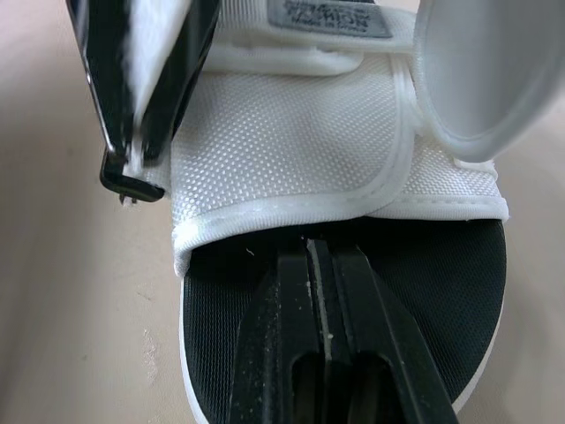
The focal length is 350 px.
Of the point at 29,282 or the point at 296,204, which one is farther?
the point at 29,282

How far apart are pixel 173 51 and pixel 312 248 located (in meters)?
0.050

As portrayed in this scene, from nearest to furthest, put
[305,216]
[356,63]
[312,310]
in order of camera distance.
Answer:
1. [312,310]
2. [305,216]
3. [356,63]

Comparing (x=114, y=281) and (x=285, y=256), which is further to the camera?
(x=114, y=281)

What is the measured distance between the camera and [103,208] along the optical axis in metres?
0.146

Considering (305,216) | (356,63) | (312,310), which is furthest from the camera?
(356,63)

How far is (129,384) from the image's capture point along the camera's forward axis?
10.2 centimetres

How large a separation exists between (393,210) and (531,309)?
56 millimetres

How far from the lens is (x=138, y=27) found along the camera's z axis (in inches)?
2.51

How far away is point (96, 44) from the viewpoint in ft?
0.209

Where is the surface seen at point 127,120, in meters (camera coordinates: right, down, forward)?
(-0.031, -0.019, 0.068)

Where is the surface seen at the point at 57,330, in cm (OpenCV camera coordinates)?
(-7.6, 3.9, 11.5)

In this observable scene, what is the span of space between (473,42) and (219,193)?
68 millimetres

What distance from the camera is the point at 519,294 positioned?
10.8cm

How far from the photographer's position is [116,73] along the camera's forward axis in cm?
6.5

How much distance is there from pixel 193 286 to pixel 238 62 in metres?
0.064

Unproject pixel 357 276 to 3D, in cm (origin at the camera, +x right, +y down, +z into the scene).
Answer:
(1.5, 1.2, 6.9)

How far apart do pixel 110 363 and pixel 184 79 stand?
0.089 m

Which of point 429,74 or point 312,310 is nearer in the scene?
point 312,310

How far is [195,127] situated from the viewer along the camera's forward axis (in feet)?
0.293

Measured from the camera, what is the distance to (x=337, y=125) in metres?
0.096

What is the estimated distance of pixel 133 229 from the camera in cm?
13.8
